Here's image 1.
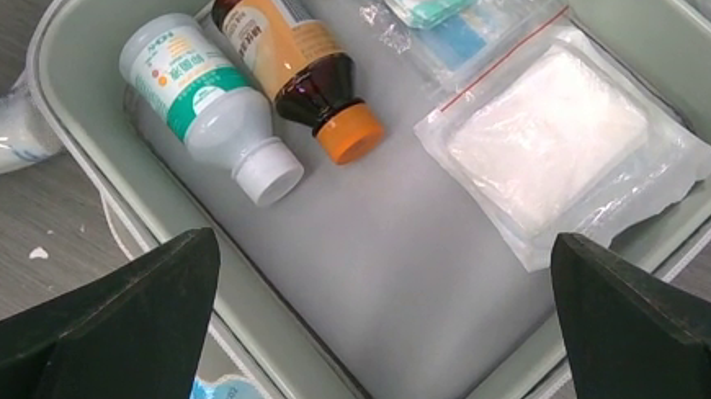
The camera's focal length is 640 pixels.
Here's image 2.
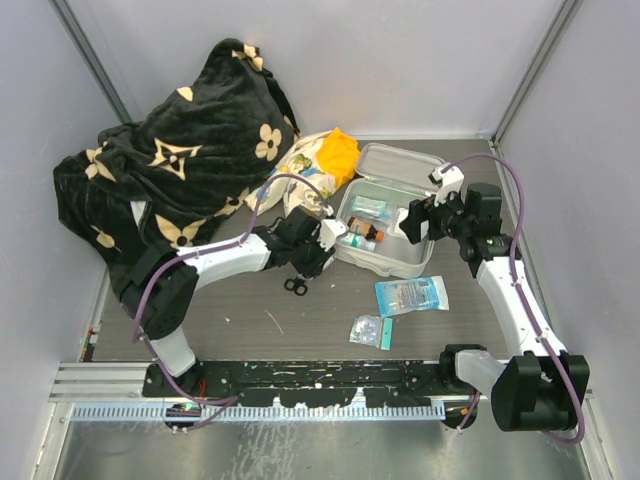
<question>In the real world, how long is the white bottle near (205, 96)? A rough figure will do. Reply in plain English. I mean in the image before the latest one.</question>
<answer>Based on the photo, the length of the white bottle near (205, 96) is estimated at 0.10 m.</answer>
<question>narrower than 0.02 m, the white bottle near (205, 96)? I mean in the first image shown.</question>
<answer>no</answer>
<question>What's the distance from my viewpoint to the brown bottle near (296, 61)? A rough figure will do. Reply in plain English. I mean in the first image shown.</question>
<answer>The depth at the brown bottle near (296, 61) is 0.29 m.</answer>
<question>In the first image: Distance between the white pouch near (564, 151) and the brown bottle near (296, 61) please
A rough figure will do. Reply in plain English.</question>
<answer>The brown bottle near (296, 61) lies at a distance from the white pouch near (564, 151) of about 0.13 m.</answer>
